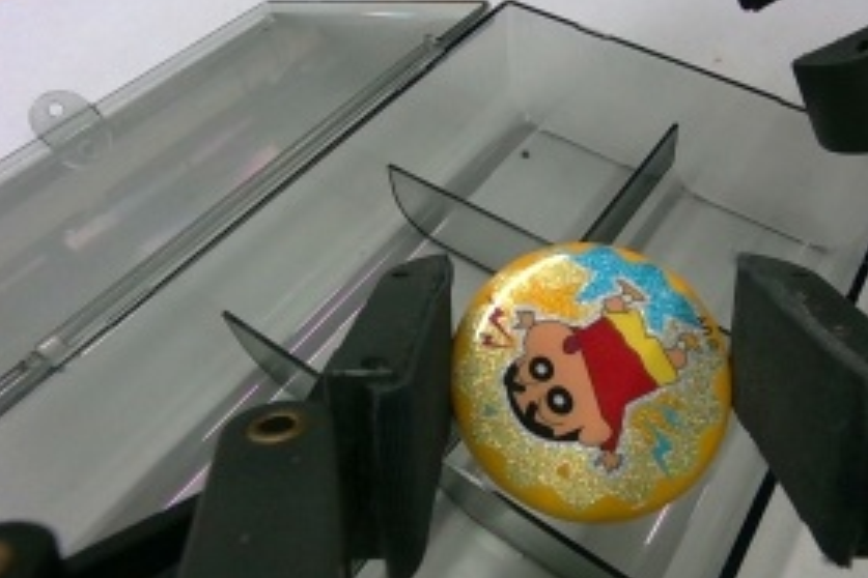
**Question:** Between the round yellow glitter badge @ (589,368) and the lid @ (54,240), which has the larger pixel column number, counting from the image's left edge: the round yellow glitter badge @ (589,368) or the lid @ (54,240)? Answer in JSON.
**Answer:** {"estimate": "the round yellow glitter badge"}

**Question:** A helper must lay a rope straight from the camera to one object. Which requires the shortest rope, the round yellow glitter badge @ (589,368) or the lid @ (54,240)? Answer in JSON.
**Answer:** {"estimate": "the round yellow glitter badge"}

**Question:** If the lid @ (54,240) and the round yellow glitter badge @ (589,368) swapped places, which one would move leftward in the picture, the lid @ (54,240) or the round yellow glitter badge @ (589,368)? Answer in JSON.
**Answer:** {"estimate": "the round yellow glitter badge"}

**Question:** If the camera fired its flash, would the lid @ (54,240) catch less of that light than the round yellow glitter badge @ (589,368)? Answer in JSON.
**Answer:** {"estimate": "yes"}

